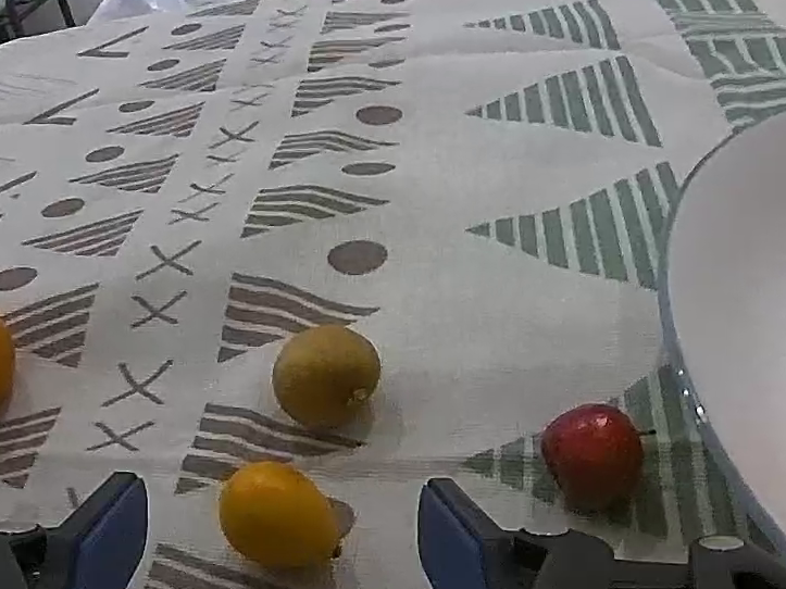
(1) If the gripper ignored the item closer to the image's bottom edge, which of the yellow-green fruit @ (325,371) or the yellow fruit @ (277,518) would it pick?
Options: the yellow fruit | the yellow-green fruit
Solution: the yellow-green fruit
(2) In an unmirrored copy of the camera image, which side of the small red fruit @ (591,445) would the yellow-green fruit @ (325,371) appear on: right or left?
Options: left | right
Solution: left
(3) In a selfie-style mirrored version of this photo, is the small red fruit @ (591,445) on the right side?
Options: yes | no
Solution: no
